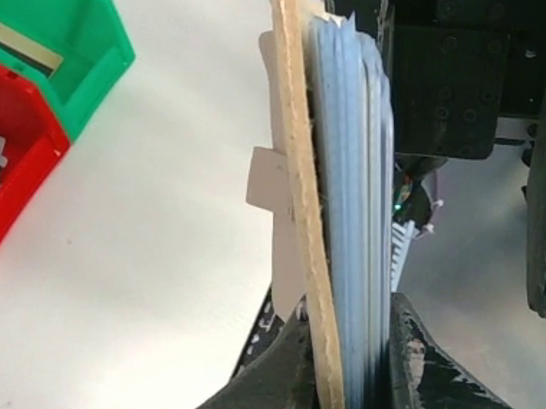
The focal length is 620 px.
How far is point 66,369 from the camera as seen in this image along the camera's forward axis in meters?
0.492

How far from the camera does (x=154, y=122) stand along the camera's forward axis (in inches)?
24.74

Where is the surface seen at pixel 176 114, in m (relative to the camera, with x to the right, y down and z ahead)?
(-0.093, -0.090, 0.642)

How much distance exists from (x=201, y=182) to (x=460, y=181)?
365mm

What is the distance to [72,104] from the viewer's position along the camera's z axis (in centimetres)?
54.1

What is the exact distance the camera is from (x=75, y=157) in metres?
0.574

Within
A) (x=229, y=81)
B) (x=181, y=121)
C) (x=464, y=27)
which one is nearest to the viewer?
(x=464, y=27)

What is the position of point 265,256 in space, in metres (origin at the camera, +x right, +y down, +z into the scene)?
(-0.006, 0.051, 0.618)

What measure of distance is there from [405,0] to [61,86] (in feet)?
1.493

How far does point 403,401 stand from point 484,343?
668mm

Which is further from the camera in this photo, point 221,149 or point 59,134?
point 221,149

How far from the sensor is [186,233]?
0.589 metres

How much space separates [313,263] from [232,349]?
1.571 ft

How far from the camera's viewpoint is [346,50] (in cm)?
9.8

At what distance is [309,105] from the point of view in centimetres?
10.1

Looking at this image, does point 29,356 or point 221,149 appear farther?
point 221,149

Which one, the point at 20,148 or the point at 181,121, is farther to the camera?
the point at 181,121

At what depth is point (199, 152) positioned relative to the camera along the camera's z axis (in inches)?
25.02

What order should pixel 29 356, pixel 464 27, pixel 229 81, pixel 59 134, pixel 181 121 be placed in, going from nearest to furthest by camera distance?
pixel 464 27 → pixel 29 356 → pixel 59 134 → pixel 181 121 → pixel 229 81

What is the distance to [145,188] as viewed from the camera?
591 millimetres

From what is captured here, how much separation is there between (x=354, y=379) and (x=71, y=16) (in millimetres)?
559

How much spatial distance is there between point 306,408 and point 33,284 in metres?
0.469

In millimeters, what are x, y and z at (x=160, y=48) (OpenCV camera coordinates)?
(-113, -162, 671)
